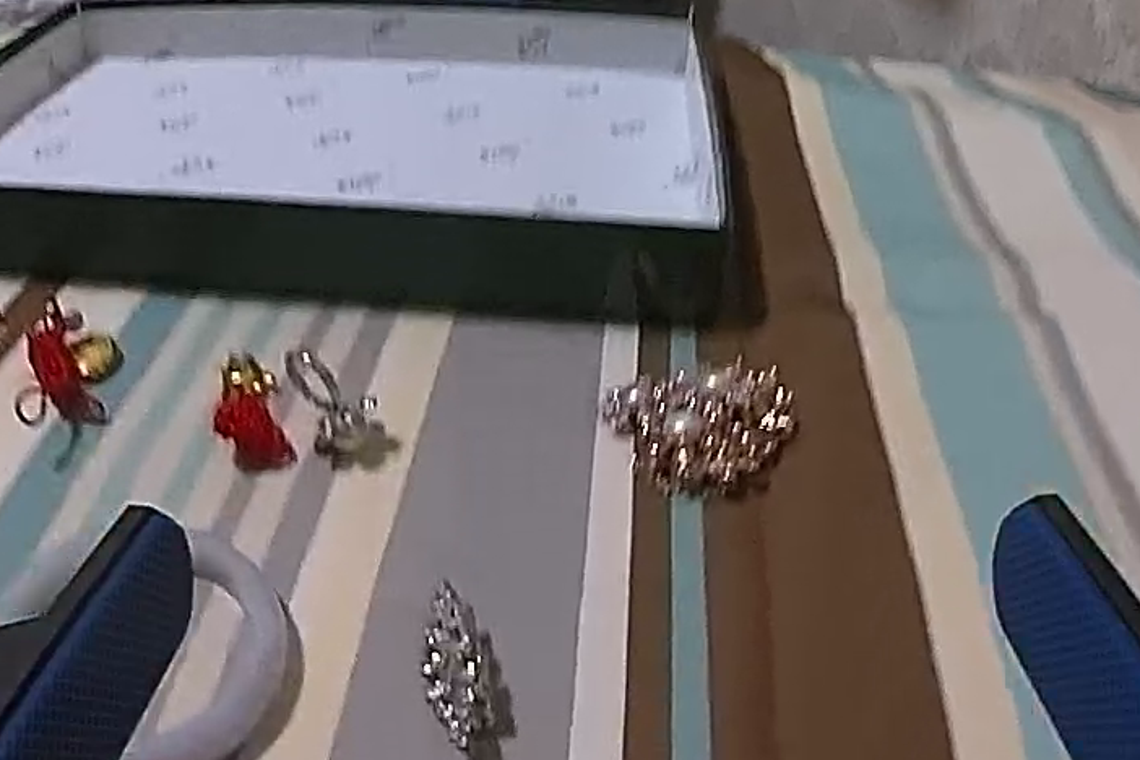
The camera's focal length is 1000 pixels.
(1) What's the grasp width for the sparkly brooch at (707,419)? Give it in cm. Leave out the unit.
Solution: 4.4
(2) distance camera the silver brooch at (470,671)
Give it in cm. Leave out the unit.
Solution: 18.4
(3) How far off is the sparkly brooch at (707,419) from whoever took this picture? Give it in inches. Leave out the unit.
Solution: 9.9
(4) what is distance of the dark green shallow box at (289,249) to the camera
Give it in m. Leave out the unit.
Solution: 0.297
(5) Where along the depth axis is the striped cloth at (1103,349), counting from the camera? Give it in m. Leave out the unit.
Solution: 0.294
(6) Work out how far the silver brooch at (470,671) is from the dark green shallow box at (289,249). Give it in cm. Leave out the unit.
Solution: 15.6
